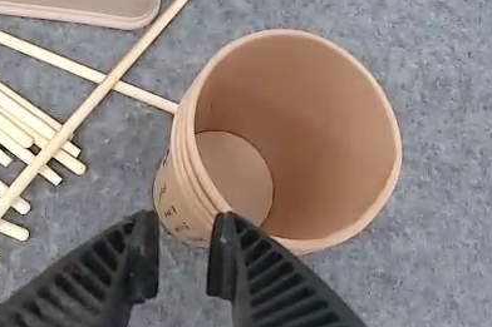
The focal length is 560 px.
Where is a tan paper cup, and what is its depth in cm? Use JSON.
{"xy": [285, 138], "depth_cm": 25.5}
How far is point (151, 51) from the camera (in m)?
0.30
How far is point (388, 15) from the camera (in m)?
0.35
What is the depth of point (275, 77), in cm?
22.1
